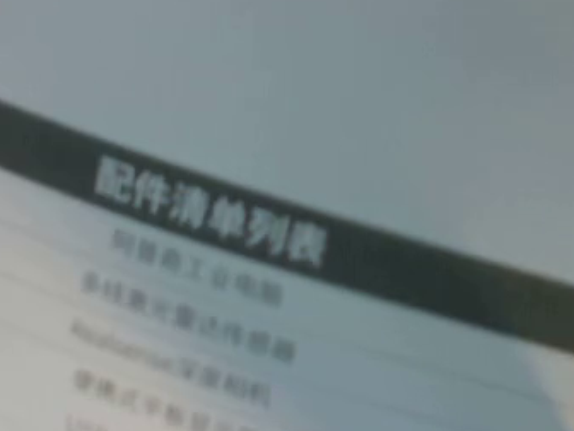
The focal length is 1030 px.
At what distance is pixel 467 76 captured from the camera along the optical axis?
0.343 feet

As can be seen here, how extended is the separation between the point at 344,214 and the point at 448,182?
0.012 m

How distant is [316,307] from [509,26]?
0.036 m

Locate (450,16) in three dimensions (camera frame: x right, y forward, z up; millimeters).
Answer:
(16, 104, 20)

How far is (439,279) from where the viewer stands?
111 mm

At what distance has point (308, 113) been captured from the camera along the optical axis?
0.110 metres

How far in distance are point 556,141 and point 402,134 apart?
0.016 metres

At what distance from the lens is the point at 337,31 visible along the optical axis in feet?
0.351

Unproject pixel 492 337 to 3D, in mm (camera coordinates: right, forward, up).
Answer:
(22, 111, -13)

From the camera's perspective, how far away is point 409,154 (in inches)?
4.25

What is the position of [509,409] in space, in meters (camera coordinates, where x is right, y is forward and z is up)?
(0.025, 0.112, -0.021)

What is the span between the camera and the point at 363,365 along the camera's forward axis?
11.5cm

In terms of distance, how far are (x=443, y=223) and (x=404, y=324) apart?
0.012 metres

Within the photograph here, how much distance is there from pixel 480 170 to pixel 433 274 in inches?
0.49

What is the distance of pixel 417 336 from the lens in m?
0.113

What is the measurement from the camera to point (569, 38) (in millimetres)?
101

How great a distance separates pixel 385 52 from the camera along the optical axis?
4.18 inches

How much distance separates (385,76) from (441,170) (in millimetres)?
11
